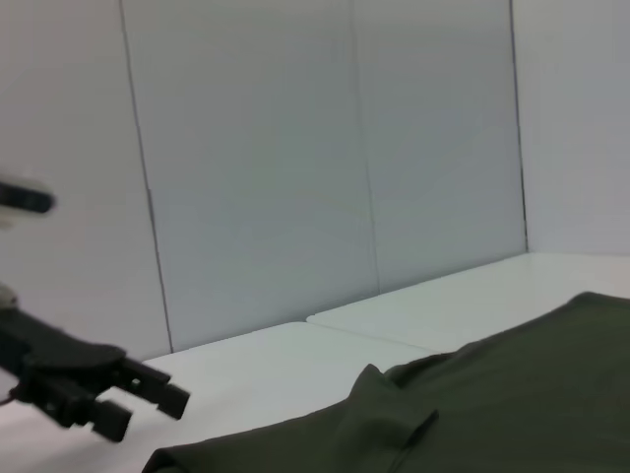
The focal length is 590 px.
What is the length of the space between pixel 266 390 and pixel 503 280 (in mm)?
561

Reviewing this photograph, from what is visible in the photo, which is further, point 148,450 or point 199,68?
point 199,68

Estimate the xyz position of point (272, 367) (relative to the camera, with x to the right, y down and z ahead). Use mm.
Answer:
(-59, 157, 726)

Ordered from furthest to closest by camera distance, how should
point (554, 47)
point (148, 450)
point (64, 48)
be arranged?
point (554, 47), point (64, 48), point (148, 450)

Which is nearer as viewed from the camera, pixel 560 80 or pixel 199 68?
pixel 199 68

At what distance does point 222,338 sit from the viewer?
0.898m

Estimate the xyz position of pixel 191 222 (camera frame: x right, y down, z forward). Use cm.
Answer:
(-18.8, -2.3, 86.8)

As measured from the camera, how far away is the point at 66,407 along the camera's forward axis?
458mm

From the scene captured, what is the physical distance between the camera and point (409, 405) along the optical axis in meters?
0.526

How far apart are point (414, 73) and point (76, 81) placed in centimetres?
59.5

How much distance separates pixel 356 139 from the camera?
1.033 meters

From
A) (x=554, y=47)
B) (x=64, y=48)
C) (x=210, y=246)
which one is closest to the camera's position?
(x=64, y=48)

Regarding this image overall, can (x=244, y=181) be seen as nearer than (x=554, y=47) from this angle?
Yes

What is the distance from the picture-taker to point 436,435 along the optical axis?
470 mm

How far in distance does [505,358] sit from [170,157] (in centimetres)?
51.9

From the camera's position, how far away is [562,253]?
1229 mm

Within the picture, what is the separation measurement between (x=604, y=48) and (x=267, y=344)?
0.805m

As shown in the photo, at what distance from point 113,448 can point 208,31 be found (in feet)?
1.934

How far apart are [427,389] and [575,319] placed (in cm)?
27.3

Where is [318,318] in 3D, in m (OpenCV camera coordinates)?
(-0.004, 0.129, 0.945)

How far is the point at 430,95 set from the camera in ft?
3.691

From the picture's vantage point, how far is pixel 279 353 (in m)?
0.781

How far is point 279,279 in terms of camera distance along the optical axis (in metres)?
0.956
